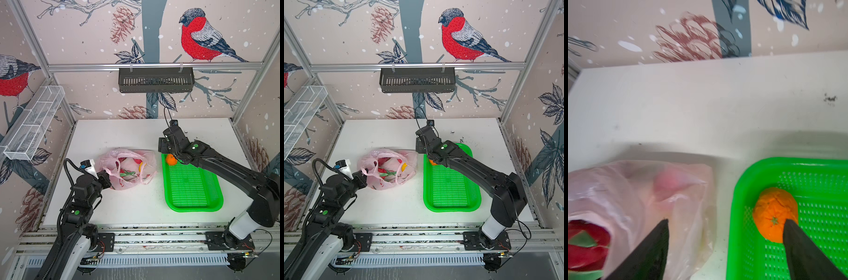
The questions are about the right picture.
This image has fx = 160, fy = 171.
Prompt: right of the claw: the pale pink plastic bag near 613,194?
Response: no

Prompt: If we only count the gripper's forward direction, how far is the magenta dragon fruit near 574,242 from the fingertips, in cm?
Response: Approx. 9.0 centimetres.

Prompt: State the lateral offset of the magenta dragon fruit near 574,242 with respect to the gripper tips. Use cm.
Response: 23.6 centimetres to the left, more or less.

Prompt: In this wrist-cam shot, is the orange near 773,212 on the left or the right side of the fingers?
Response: The orange near 773,212? right.

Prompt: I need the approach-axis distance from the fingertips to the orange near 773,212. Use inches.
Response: The orange near 773,212: 3.6 inches.

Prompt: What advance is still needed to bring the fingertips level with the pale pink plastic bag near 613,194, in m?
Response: It's 0.107 metres.

